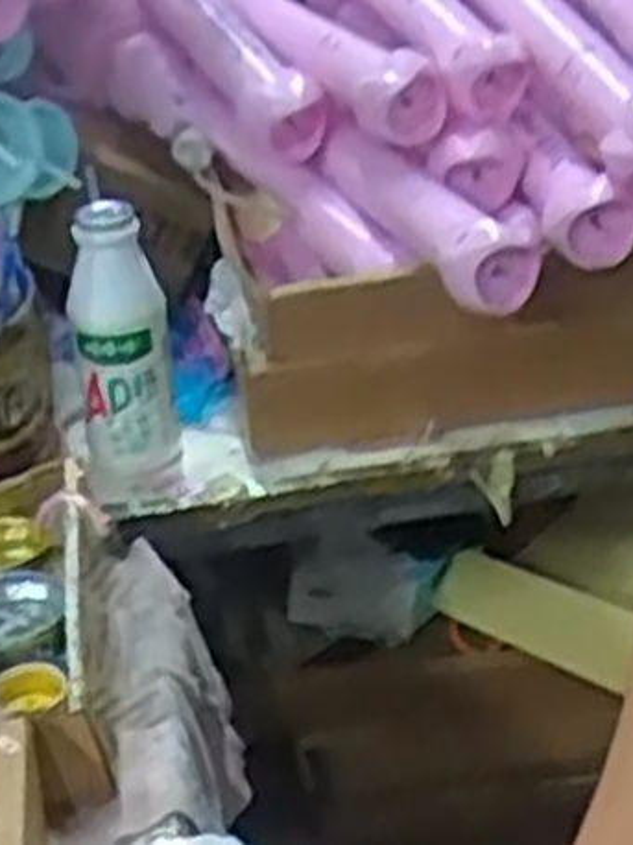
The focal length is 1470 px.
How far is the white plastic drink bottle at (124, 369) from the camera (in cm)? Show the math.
Edge pixels: (106, 199), (136, 502)
True size ≈ 16.0 cm
Size in the image = √((136 − 106)² + (502 − 199)²) = 304 px
Distance = focal length × true size ÷ size in the image = 1470 × 16.0 ÷ 304 = 77.4 cm
